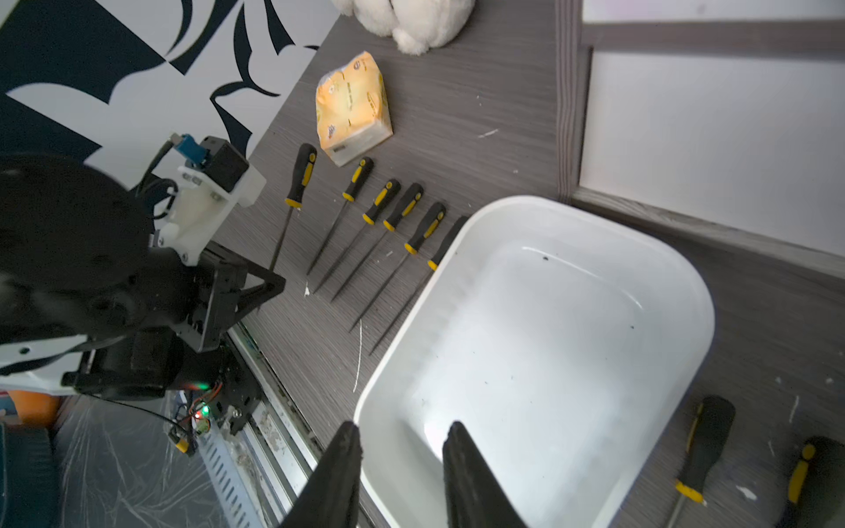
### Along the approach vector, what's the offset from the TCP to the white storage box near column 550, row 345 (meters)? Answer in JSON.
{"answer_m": 0.130}

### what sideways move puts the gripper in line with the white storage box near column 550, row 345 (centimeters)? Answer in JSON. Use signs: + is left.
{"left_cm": -11.7}

